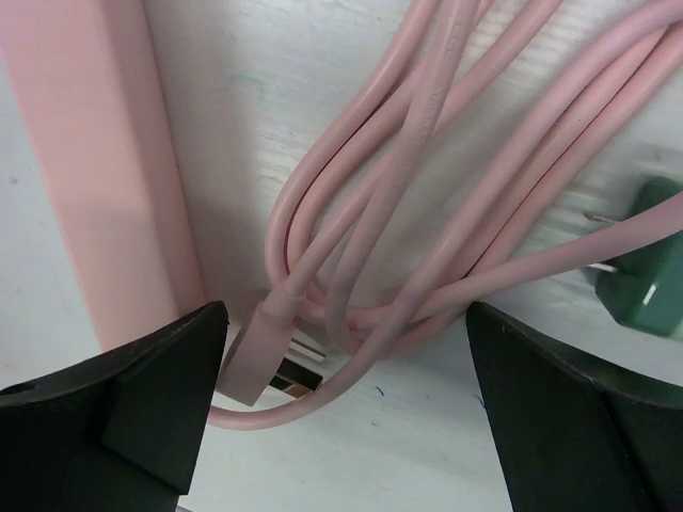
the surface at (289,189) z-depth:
137mm.
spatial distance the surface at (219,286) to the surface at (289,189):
59mm.
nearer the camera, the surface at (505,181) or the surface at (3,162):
The surface at (505,181).
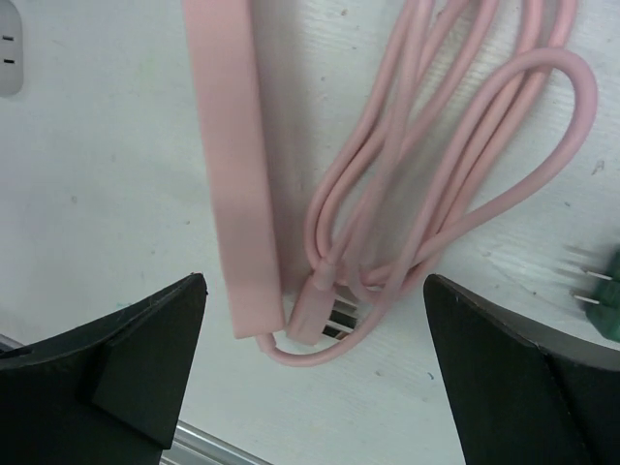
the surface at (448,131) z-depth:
186mm.
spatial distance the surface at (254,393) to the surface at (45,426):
217mm.
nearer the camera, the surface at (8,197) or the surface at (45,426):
The surface at (45,426).
